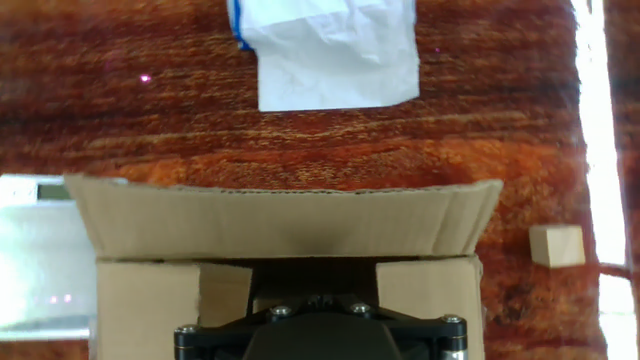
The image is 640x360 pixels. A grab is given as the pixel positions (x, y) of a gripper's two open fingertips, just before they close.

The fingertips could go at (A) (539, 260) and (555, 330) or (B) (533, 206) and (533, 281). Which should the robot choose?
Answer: B

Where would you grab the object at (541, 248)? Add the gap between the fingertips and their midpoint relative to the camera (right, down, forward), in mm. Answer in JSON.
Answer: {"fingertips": [[542, 208], [557, 278]], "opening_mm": 61, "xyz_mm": [195, 49, 391]}

